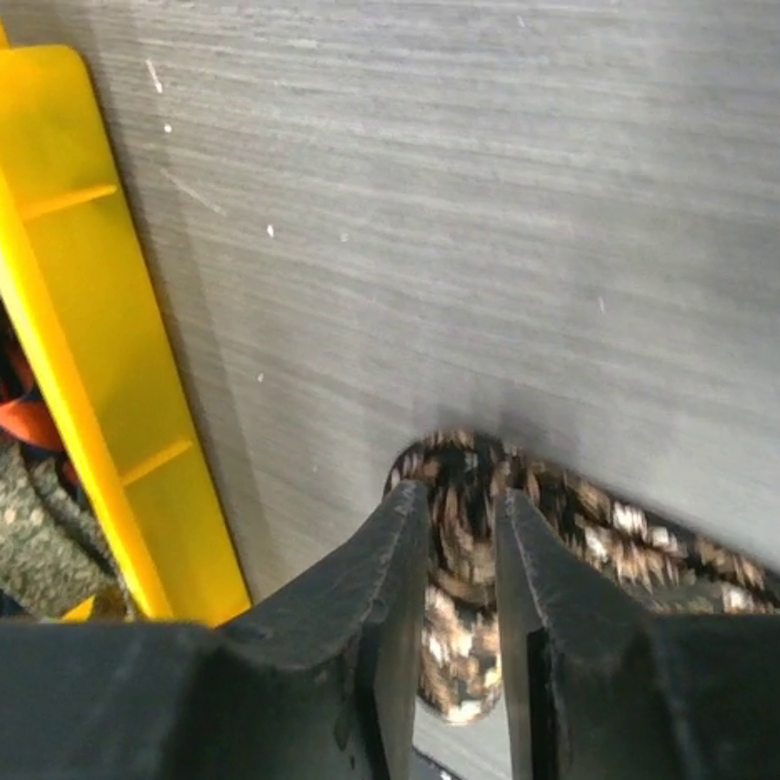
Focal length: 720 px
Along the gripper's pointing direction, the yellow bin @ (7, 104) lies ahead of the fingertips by 154 millimetres.
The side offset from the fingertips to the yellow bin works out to 155 millimetres left.
